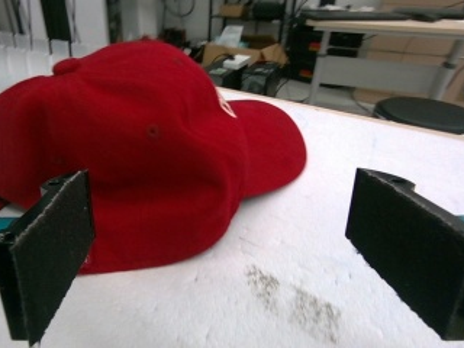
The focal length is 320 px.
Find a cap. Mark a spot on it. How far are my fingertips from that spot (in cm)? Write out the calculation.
Where the fingertips would meet: pixel (211, 192), depth ≈ 11.2 cm
Cap: pixel (128, 118), depth ≈ 16.1 cm
Ahead = object depth − fingertip depth = 16.1 − 11.2 = 4.9 cm
Right of the fingertips ≈ -3.9 cm
Down from the fingertips ≈ -3.5 cm
Distance = √(ahead² + right² + down²) = √(4.9² + (-3.9)² + (-3.5)²) = 7.2 cm
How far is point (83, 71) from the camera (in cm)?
17.3
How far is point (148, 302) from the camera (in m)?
0.161
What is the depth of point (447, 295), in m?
0.066
